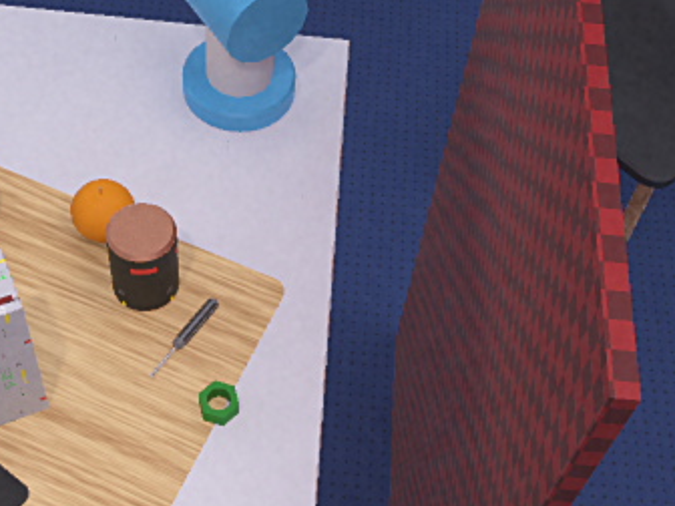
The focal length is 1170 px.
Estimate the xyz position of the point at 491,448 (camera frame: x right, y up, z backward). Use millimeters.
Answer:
(149, -190, -1138)

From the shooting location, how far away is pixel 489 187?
1.29 meters

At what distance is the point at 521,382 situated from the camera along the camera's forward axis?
1.02 meters

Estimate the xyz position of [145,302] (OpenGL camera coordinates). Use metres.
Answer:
(-0.208, -0.053, -1.268)

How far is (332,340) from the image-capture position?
2219mm

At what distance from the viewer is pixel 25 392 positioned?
1.17 m

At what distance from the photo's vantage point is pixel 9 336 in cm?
107.4

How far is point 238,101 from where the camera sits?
1.42 meters

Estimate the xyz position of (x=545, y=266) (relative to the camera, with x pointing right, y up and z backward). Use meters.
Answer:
(0.172, -0.011, -0.971)

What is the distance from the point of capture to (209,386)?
1223 millimetres

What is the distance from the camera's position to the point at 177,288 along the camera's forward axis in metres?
1.30

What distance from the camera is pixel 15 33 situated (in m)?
1.50
